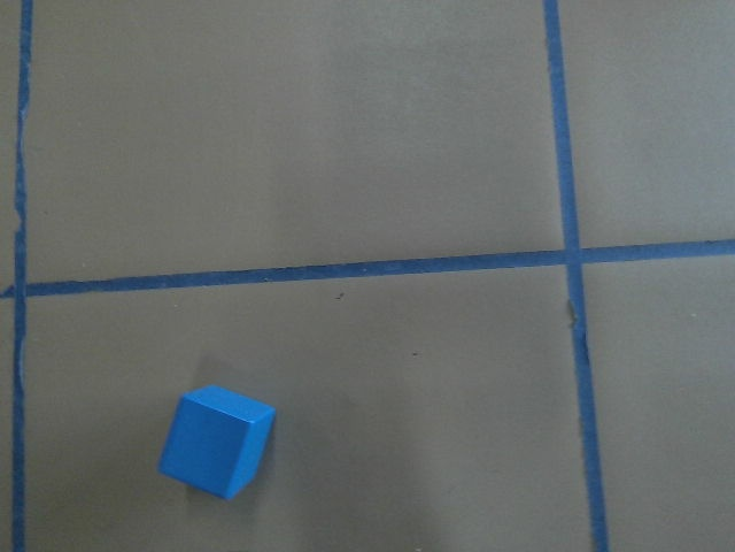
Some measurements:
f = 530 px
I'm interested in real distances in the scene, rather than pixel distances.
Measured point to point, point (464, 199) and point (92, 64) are 301 mm apart.
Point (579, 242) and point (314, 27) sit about 245 mm from each other.
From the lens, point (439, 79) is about 377 mm away.
